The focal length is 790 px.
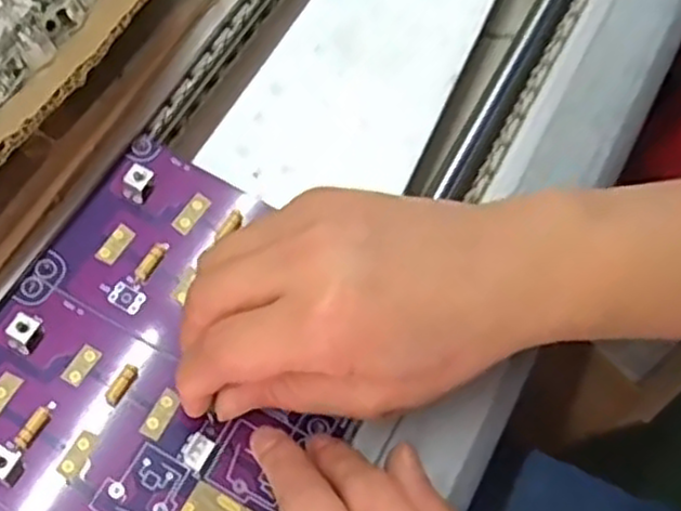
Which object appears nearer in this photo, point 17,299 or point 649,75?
point 17,299

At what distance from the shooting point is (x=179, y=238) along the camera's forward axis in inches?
13.18

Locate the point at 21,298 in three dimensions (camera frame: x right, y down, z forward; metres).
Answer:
(-0.131, 0.017, 0.307)

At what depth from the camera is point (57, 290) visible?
31.2cm

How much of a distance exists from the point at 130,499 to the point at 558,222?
180 millimetres

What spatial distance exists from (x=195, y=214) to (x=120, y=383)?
0.279 feet

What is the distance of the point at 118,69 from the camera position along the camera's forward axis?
0.353 meters

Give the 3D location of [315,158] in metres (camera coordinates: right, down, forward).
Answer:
(-0.016, -0.050, 0.428)

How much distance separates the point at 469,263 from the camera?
26.6 centimetres

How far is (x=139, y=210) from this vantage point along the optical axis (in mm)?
337

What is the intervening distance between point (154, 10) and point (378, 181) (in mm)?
144

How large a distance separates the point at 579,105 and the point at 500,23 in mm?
208

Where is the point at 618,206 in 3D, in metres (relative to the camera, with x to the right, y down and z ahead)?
(0.094, -0.015, 0.298)

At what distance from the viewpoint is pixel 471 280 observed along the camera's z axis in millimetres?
262

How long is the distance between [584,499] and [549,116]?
0.849 feet

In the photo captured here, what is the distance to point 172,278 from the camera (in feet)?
1.067

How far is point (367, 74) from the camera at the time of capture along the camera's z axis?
469mm

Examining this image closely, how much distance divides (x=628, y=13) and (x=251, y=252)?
0.864 feet

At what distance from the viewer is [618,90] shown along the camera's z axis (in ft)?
1.331
